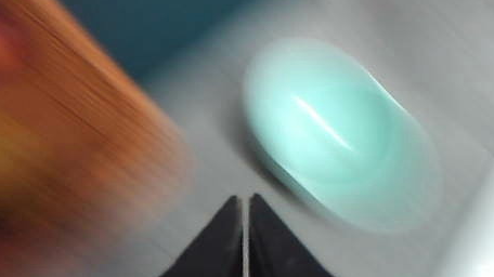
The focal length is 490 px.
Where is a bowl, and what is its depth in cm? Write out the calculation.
Position in the image: (341, 135)
Endpoints: (255, 58), (416, 219)
Size in the image = √((416 - 255)² + (219 - 58)²) = 228 px
True size ≈ 19.8 cm
Depth = focal length · true size / size in the image = 490 · 19.8 / 228 = 42.6 cm
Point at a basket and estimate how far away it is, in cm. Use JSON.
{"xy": [12, 157], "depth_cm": 32.2}
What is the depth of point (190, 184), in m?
0.383
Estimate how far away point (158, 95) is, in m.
0.416
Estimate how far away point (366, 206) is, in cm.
40.7
